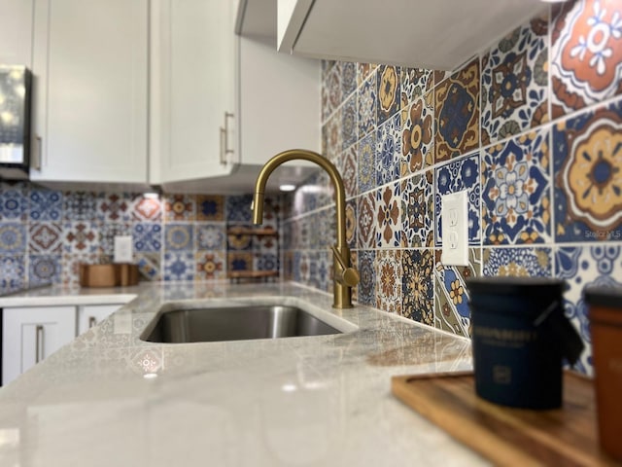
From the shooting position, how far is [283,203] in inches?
94.5

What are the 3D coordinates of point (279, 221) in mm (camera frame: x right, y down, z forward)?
(-175, -67, 2416)

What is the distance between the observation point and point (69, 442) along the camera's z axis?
359 mm

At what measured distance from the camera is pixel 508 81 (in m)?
0.64

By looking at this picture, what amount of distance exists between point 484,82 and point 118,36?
183 cm

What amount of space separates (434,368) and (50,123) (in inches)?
77.3

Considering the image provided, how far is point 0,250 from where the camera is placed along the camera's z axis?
2127mm

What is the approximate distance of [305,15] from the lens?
2.04 ft

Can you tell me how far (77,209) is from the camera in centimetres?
221

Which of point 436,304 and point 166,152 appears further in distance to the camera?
point 166,152

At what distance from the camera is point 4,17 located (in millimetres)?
1886

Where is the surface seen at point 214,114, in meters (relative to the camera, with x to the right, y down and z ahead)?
(-0.38, -0.47, 1.71)

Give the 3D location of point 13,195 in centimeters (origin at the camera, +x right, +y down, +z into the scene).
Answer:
(-147, -19, 215)

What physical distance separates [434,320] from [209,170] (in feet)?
3.87

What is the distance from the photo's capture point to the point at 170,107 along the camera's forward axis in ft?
6.03

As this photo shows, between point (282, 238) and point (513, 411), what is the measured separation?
2.04 metres

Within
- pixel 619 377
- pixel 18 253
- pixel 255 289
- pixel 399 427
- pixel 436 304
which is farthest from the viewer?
pixel 18 253

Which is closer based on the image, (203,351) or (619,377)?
(619,377)

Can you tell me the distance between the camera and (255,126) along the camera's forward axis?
160 centimetres

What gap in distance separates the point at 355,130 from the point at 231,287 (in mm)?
959

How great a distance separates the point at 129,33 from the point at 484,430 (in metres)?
2.17

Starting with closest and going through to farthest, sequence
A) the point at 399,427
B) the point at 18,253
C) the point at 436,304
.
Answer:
the point at 399,427 < the point at 436,304 < the point at 18,253

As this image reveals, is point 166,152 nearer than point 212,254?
Yes
